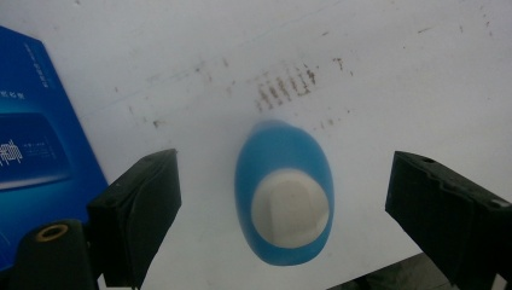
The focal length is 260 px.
> For my lab report, what is the width of the white cap?
1.3 inches
> How far do you reckon the blue bottle seen at (283, 178) is from the box seen at (52, 179)?
9.0 inches
> In this picture, how far from the camera is the blue bottle?
4.2 inches
